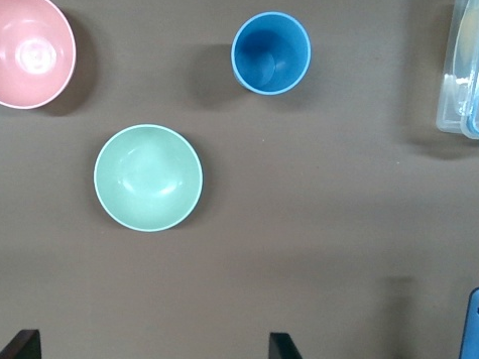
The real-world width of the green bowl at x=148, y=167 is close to 136 mm.
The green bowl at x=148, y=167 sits 530 mm from the camera.
